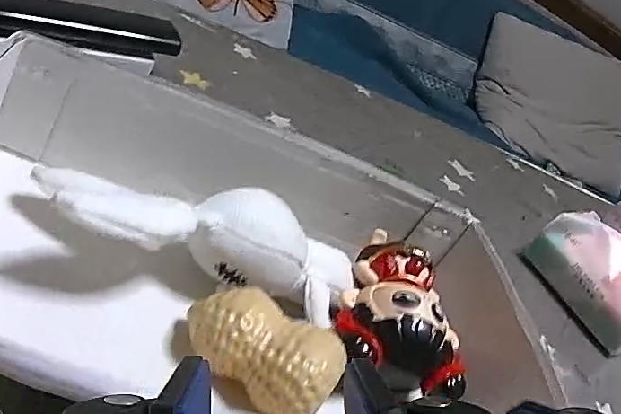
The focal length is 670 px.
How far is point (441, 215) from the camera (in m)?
0.385
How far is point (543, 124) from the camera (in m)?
1.987
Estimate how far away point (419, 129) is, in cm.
66.9
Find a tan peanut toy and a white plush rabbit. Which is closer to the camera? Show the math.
Tan peanut toy: pixel (265, 357), depth ≈ 26.7 cm
White plush rabbit: pixel (221, 228), depth ≈ 30.0 cm
Compare the depths: 26.7 < 30.0
Closer: tan peanut toy
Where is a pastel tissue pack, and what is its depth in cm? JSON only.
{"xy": [602, 272], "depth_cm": 49.2}
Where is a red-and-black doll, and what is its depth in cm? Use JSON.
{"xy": [400, 309], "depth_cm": 30.8}
